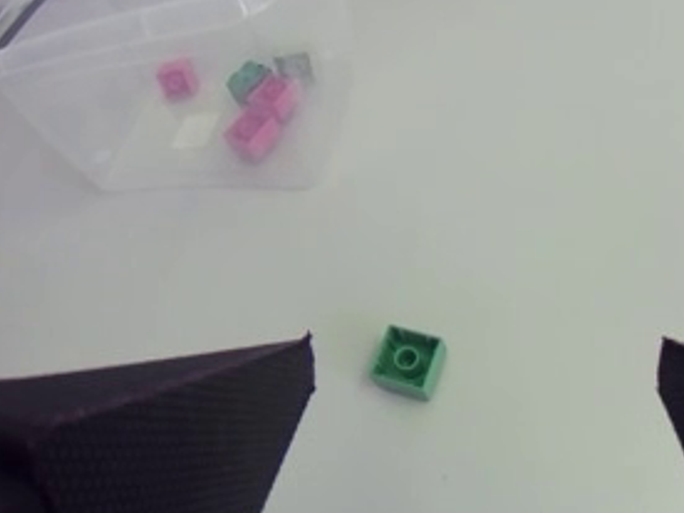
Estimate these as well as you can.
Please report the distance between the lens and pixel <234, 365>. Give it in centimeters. About 9.2 cm.
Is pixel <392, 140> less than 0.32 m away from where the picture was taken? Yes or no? no
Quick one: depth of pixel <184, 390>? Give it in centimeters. The camera is 7.9 cm from pixel <184, 390>.
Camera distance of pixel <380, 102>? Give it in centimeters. Roughly 44.0 cm from the viewpoint.
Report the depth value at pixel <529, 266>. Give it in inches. About 12.8 in.
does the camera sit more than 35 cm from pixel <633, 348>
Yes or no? no
